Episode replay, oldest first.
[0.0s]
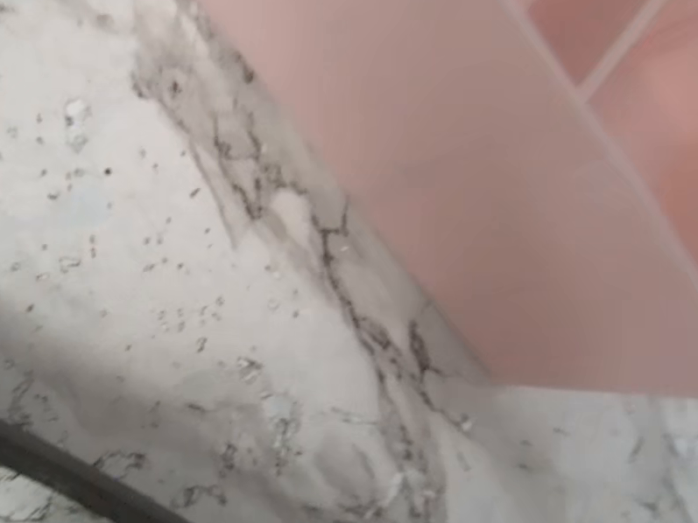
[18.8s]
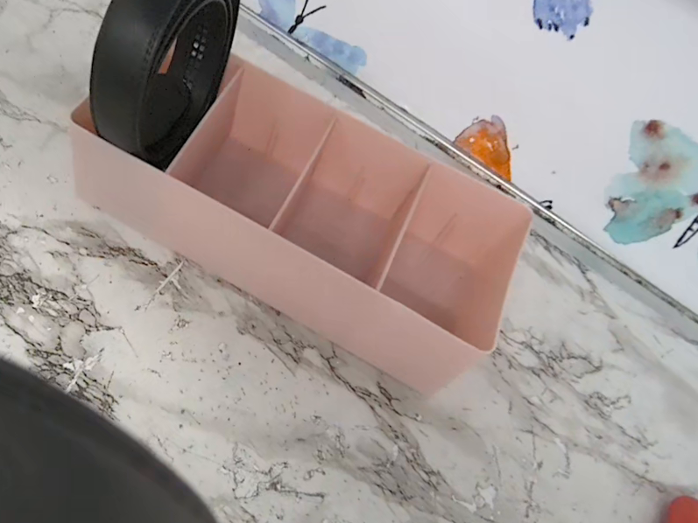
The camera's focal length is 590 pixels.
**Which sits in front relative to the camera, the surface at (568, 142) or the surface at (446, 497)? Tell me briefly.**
Looks like the surface at (446, 497).

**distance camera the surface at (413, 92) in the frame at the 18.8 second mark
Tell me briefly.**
Depth: 56.0 centimeters.

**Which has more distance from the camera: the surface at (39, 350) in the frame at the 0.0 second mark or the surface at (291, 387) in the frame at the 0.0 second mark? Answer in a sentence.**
The surface at (291, 387) in the frame at the 0.0 second mark is deeper.

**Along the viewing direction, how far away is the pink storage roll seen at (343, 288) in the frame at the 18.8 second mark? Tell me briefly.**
About 36.3 centimeters.

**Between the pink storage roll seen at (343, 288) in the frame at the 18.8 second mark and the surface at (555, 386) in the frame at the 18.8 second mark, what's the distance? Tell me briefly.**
Around 18.6 centimeters, point to point.

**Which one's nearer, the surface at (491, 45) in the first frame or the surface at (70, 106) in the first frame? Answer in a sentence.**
Pretty sure it's the surface at (491, 45) in the first frame.

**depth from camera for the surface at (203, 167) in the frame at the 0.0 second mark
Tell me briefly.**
15.1 centimeters or so.

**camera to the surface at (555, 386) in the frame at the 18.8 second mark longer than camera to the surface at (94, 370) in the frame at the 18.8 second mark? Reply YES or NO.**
YES.

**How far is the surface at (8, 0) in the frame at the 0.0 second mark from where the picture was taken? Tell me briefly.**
Somewhere near 12.9 centimeters.

